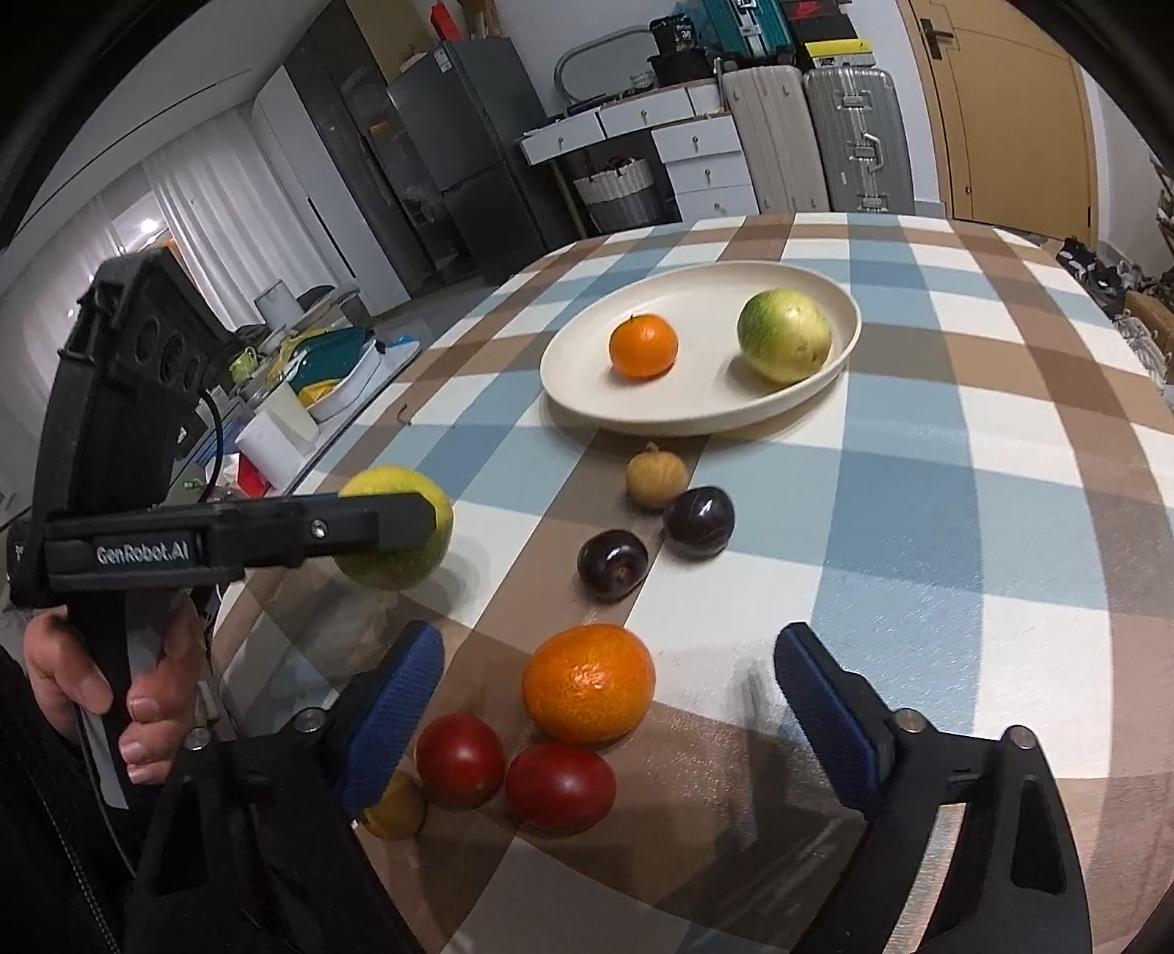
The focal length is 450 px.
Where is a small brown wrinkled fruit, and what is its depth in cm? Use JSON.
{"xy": [658, 475], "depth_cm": 19.2}
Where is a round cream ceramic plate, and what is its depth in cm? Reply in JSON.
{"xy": [711, 392], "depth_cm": 24.9}
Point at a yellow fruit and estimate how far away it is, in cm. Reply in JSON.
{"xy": [401, 809], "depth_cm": 12.8}
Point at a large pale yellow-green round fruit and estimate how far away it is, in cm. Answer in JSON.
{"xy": [784, 332], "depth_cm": 19.9}
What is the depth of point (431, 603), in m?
0.21
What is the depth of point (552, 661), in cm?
13.2
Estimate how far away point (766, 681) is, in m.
0.14
